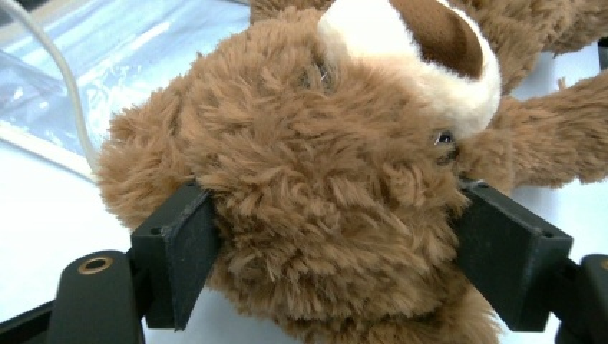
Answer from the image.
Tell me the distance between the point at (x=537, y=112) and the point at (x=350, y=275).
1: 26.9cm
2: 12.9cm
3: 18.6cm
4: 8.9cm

2

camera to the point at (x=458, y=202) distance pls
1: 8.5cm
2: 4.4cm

1

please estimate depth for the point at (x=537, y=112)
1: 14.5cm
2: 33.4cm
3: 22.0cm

1

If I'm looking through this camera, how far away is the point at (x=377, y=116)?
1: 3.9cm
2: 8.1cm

2

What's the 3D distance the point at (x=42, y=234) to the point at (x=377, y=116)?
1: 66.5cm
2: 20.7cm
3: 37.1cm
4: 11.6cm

2

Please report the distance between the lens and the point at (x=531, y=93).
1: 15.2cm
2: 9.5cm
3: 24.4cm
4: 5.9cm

3

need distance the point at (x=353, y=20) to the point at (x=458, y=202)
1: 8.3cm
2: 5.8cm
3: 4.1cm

2

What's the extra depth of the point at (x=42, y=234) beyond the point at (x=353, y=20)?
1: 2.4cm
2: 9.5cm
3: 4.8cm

2

